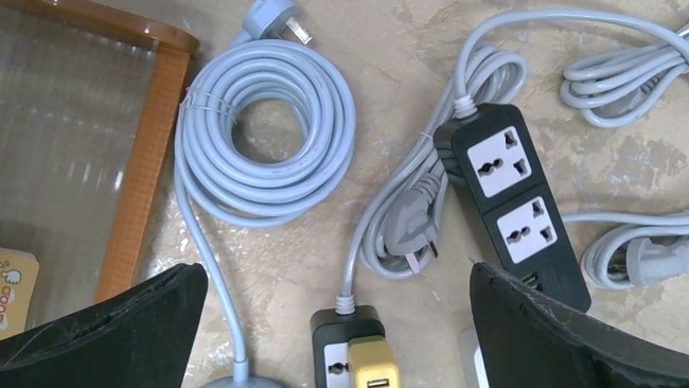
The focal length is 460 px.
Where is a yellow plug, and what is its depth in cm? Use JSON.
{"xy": [370, 355], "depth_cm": 26.9}
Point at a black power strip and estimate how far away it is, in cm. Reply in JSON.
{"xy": [482, 143], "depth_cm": 27.4}
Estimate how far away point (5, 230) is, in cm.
29.4
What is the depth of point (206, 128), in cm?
26.7
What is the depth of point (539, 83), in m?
0.340
